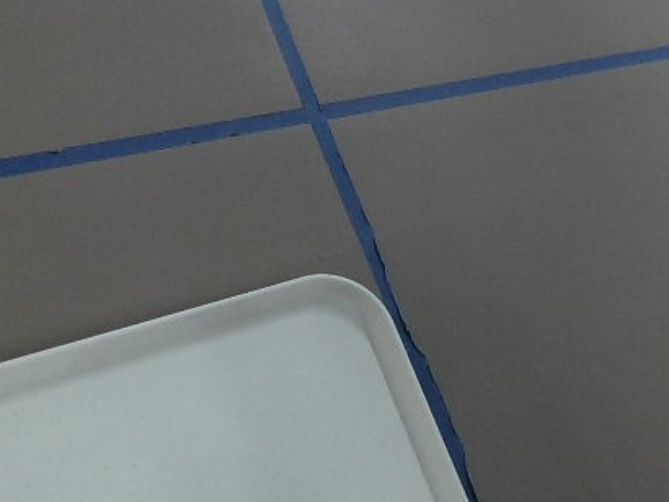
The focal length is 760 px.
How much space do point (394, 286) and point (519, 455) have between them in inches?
4.08

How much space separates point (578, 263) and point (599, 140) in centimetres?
9.1

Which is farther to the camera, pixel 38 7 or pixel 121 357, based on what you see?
pixel 38 7

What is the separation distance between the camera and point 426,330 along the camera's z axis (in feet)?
1.256

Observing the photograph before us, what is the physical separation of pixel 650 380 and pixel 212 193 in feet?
0.835

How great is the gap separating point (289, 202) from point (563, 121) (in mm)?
191

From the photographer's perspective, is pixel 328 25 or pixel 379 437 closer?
pixel 379 437

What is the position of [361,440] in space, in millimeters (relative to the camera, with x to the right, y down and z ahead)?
(13, 87, 350)

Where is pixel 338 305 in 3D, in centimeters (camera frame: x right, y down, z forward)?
(0.2, 2.7, 37.1)

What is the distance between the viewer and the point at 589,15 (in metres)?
0.510

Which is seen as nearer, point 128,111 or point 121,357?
point 121,357

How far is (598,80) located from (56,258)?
0.348 m

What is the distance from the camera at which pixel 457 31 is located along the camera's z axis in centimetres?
46.9

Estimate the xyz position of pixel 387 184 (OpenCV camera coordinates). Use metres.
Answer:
(0.029, -0.036, 0.411)

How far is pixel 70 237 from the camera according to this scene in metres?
0.352

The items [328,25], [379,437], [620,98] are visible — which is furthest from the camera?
[620,98]

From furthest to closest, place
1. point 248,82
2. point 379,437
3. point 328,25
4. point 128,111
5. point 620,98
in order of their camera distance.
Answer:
point 620,98 → point 328,25 → point 248,82 → point 128,111 → point 379,437

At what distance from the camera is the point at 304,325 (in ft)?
1.195

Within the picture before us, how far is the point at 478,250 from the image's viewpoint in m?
0.410

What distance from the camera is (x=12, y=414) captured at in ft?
1.034

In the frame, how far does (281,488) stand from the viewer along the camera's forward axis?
1.090 feet

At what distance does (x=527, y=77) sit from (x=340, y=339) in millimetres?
220

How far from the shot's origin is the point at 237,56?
1.366 ft
